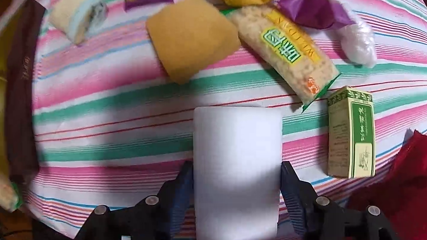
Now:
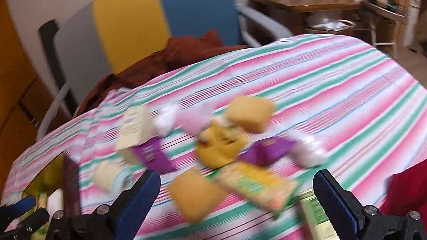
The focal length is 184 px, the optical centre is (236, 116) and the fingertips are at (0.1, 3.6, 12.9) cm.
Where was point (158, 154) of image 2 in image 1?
out of view
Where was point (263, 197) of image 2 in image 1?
[296, 69]
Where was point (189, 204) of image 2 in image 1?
[176, 47]
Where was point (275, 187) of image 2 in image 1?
[312, 63]
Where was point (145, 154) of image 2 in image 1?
out of view
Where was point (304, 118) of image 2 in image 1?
[354, 8]
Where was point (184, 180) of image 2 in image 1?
[179, 10]
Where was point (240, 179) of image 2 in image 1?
[269, 31]
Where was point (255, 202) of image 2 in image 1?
[280, 72]
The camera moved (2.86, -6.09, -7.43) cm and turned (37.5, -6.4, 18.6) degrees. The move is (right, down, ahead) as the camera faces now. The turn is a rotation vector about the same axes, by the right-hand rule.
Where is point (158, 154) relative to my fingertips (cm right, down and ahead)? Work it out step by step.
Match in image 1: out of view, so can't triangulate
Depth ≈ 24.2 cm
Right of the camera ≈ -11.1 cm
Down from the camera ≈ 5.4 cm
From the fingertips = (right, down, depth) - fingertips = (-11.1, 5.4, 24.2) - (0.1, 3.6, 12.9) = (-11.2, 1.8, 11.3) cm
Between the fingers? no
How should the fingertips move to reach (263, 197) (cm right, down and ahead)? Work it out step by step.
Match in image 1: (296, 69)
Lens distortion: small
Without the rotation = (296, 69) rotated by (-37.5, 6.4, -18.6) degrees = (322, 171)
Disparity in x = 322 - 263 = 59 px
Pixels from centre = 322 - 236 = 86 px
Depth = (focal length * move right - pixels from centre * move ahead) / disparity = (184 * 2.86 - 86 * (-7.43)) / 59 = (526.24 - (-638.98)) / 59 = 1165.22 / 59 = 19.7 cm
Right of the camera ≈ 3.2 cm
Down from the camera ≈ 9.5 cm
From the fingertips = (right, down, depth) - fingertips = (3.2, 9.5, 19.7) - (0.1, 3.6, 12.9) = (3.1, 5.9, 6.8) cm
Between the fingers? no
